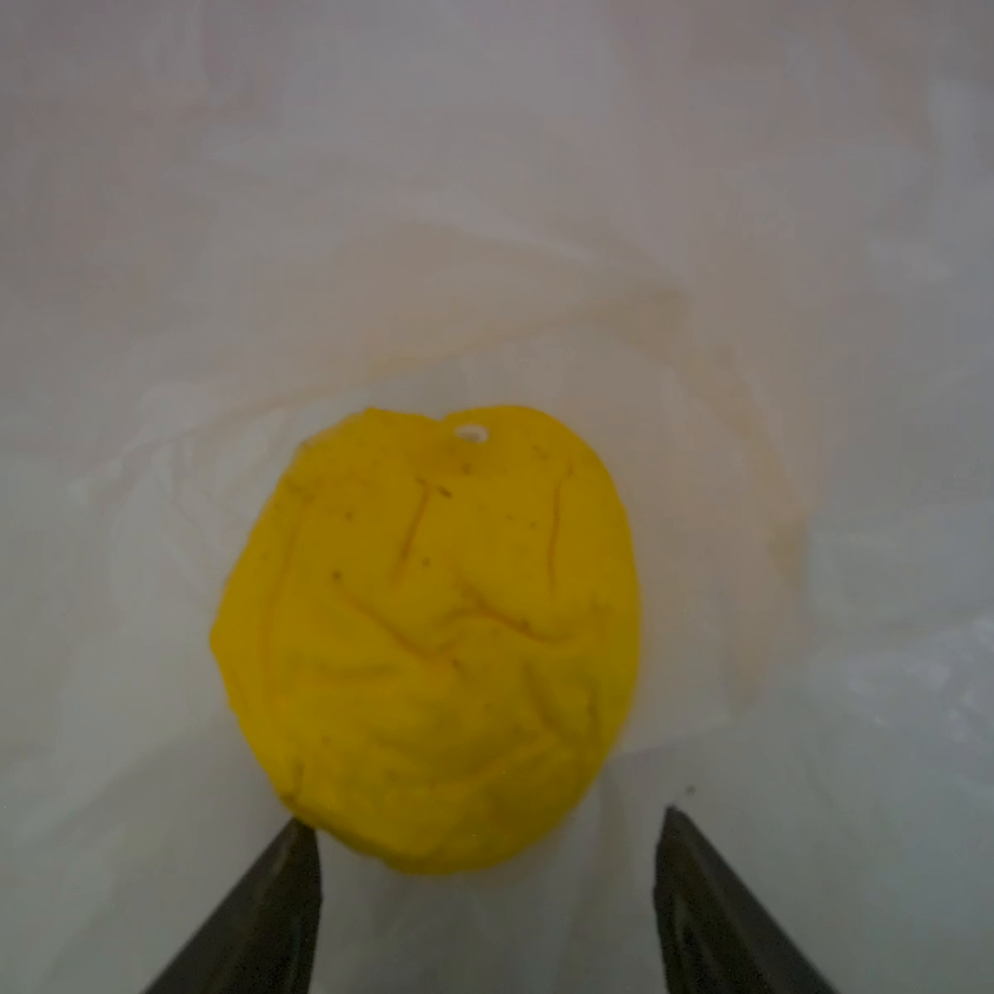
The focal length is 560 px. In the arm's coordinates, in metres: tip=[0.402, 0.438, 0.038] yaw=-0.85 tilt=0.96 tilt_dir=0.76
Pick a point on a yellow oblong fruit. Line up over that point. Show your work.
Yellow oblong fruit: at (429, 626)
Going straight down, the gripper lands at: (497, 838)
Error right in the image ~ -0.010 m
Error up in the image ~ 0.028 m
Image right, in the arm's axes = (cos(yaw), sin(yaw)) = (cos(-0.85), sin(-0.85)) = (0.660, -0.751)
Image up, in the arm's axes = (-sin(yaw), cos(yaw)) = (0.751, 0.660)
Move = error right * image right + error up * image up = -0.010 * (0.660, -0.751) + 0.028 * (0.751, 0.660) = (0.014, 0.026) m
Target = tip + move = (0.402, 0.438) + (0.014, 0.026) = (0.416, 0.464) m
Length of the move = sqrt(0.014**2 + 0.026**2) = 0.030 m
Lined up before the move (within 0.02 m)? 0.030 >= 0.02, so no
